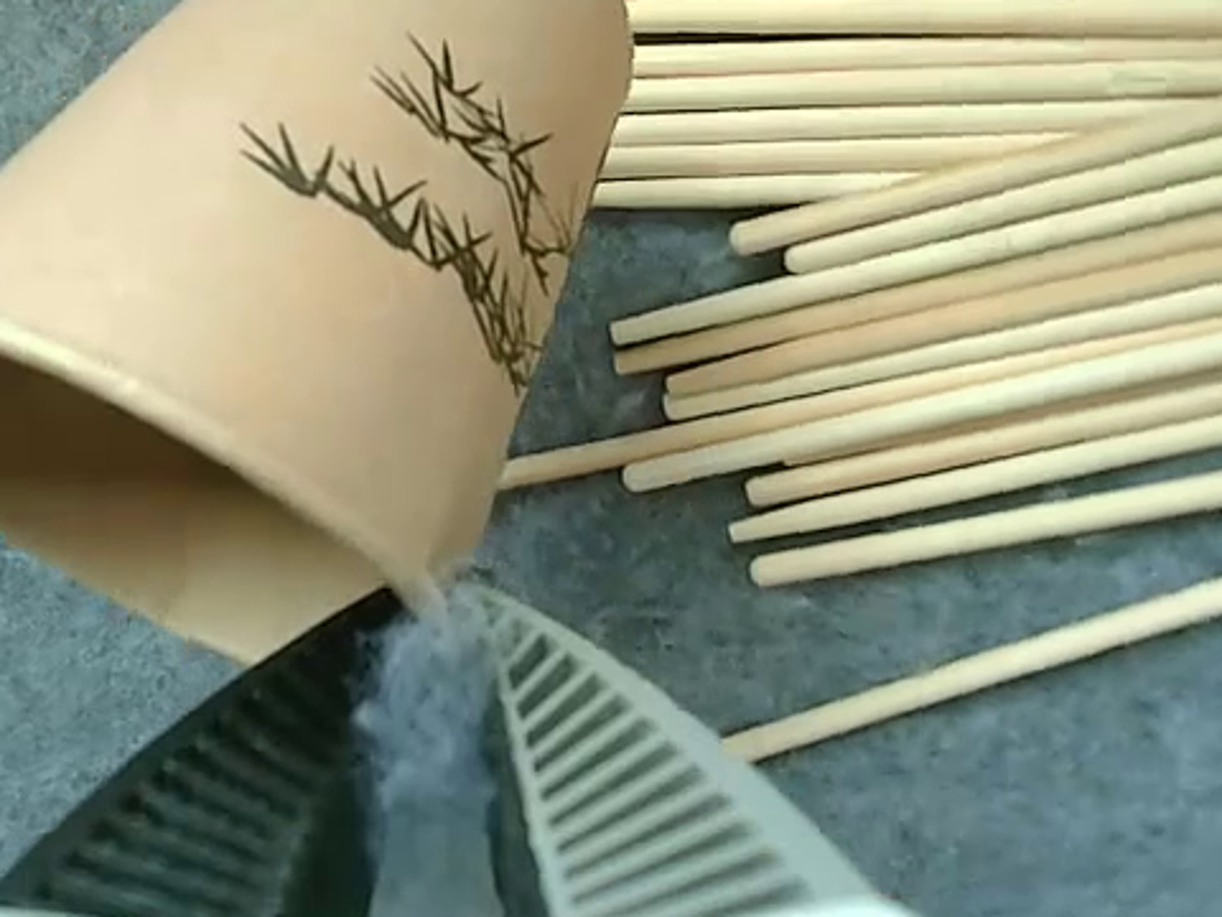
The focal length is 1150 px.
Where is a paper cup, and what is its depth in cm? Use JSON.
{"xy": [248, 225], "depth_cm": 10.6}
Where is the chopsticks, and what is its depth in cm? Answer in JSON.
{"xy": [933, 273], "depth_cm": 19.1}
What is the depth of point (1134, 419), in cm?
19.0
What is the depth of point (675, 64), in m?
0.198
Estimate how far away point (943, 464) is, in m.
0.199
